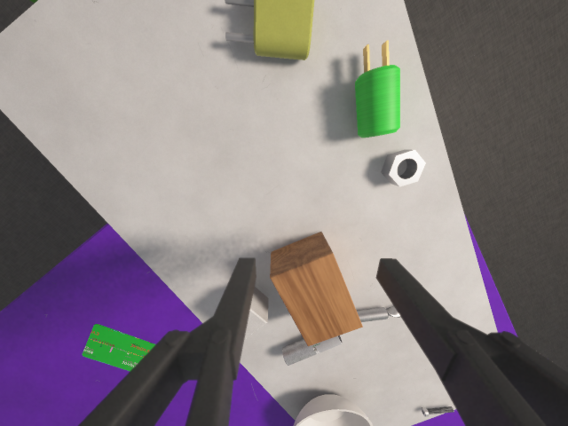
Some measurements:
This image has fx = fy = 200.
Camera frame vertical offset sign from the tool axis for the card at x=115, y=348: down
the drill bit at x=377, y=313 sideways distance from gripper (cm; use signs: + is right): 8.0
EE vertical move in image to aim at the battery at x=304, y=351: down
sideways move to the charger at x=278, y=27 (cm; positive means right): -2.2
